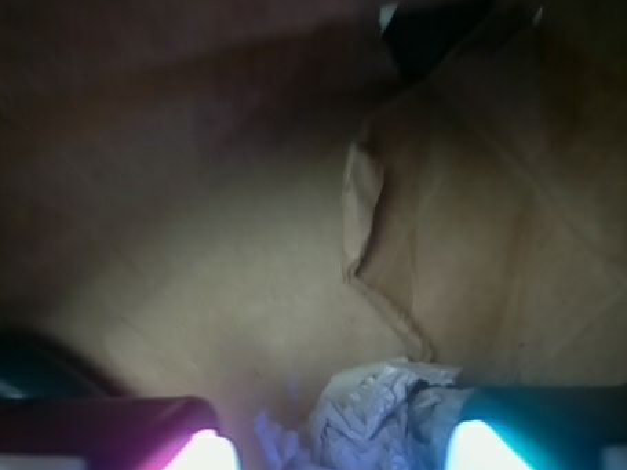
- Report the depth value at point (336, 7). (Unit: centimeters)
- around 6 centimetres
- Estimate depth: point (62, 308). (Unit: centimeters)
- around 12 centimetres
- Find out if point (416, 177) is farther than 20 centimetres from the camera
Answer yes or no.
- no
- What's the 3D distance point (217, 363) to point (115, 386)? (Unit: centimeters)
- around 3 centimetres
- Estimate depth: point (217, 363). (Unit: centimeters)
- around 11 centimetres
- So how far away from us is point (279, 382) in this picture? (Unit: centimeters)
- around 11 centimetres
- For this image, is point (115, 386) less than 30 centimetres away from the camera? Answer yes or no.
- yes
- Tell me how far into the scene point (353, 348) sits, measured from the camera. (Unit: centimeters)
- around 11 centimetres
